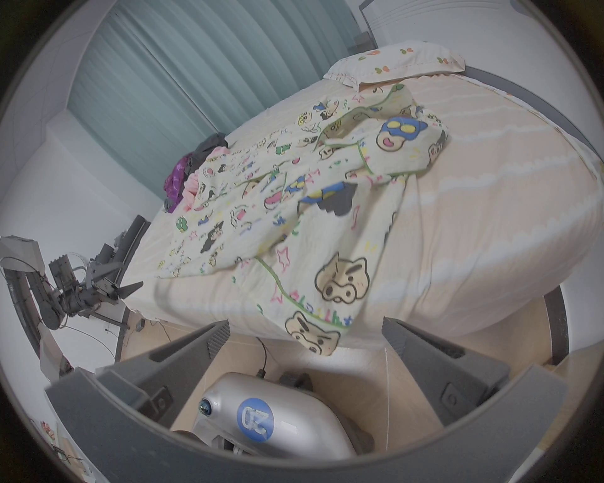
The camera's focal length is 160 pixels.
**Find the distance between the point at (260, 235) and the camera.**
Roughly 15.4 centimetres from the viewpoint.

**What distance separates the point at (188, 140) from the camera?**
About 145.0 centimetres from the camera.

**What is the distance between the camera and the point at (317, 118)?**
Looks like 32.4 centimetres.

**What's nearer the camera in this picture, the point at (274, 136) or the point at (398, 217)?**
Going with the point at (398, 217).

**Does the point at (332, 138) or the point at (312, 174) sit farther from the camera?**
My answer is the point at (332, 138).

